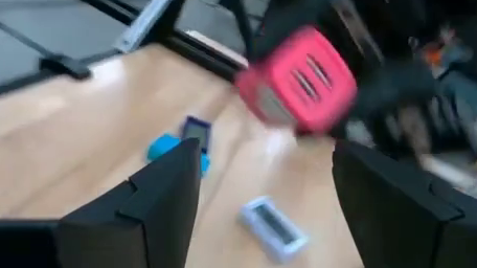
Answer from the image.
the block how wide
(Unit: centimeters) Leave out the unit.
4.4

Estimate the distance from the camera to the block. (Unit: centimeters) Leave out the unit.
13.7

